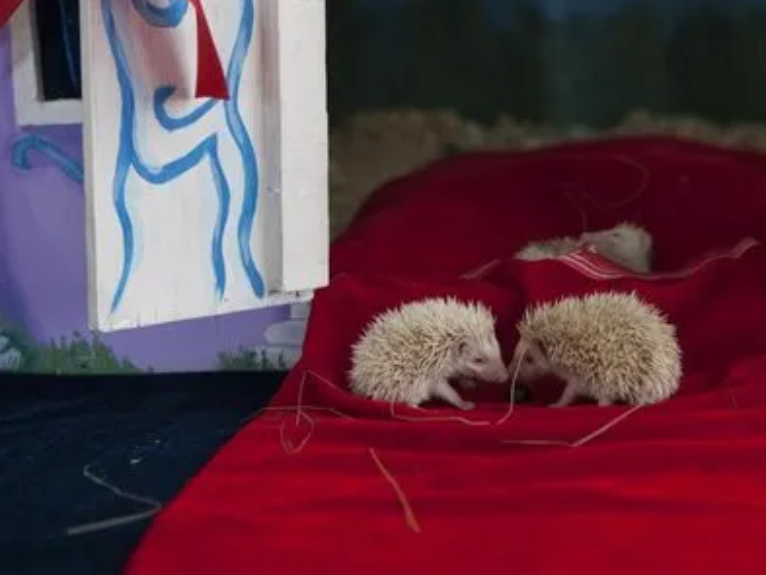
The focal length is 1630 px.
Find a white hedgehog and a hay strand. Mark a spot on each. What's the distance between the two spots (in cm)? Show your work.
White hedgehog: at (601, 349), depth ≈ 122.8 cm
Hay strand: at (115, 519), depth ≈ 109.6 cm
Gap across the image ≈ 34.6 cm
Depth gap = 122.8 − 109.6 = 13.2 cm
Straight-line distance = √(gap across the image² + depth gap²) = √(34.6² + 13.2²) = 37.0 cm
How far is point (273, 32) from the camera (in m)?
1.320
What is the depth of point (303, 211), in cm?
134.2
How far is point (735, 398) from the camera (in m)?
1.232
